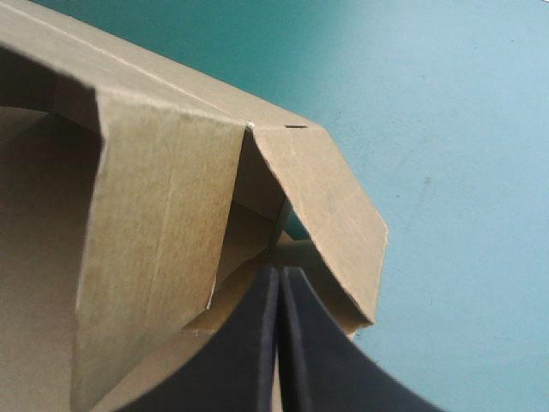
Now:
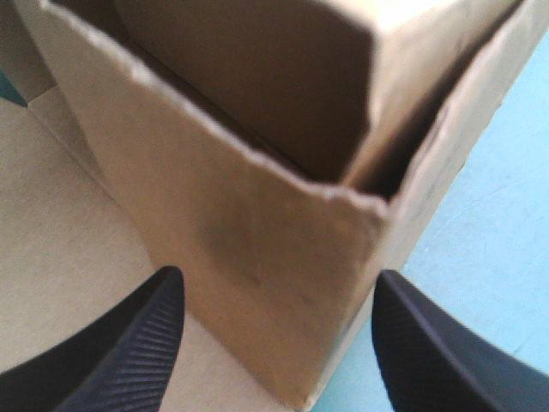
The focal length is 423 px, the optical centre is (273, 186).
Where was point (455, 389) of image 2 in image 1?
on the gripper
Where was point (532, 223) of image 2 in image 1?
[361, 135]
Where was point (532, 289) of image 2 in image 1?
[367, 169]
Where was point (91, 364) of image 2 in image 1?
on the gripper
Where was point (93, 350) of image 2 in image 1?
on the gripper
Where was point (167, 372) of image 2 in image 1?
on the gripper
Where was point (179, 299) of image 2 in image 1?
on the gripper
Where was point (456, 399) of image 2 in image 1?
on the gripper
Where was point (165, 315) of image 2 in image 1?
on the gripper
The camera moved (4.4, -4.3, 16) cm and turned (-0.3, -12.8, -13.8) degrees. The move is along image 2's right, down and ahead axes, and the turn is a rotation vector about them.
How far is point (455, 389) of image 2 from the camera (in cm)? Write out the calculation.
In image 1: it moves with the camera, so can't triangulate
Depth by eye ~ 7.2 cm
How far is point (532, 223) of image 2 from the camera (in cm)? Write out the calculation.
In image 1: (361, 135)
Lens distortion: small
Corrected for the turn = (361, 135) rotated by (0.3, 12.8, 13.8) degrees = (476, 165)
Shift in y = 165 - 223 = -58 px
Pixels from centre = 165 - 186 = -21 px
Depth = (focal length * move down - pixels from centre * move ahead) / shift = (423 * (-4.3) - (-21) * 16) / (-58) = (-1818.9 - (-336)) / (-58) = -1482.9 / (-58) = 25.6 cm
